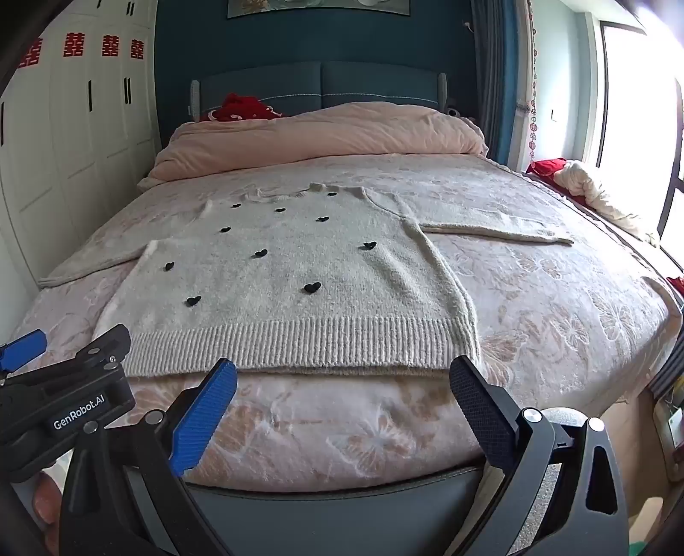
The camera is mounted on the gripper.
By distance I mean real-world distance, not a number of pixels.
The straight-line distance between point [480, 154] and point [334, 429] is 66.9 inches.
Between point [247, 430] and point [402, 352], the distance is 6.1 inches.
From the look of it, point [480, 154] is 52.1 inches from the camera.
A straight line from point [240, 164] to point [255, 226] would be 26.2 inches long.
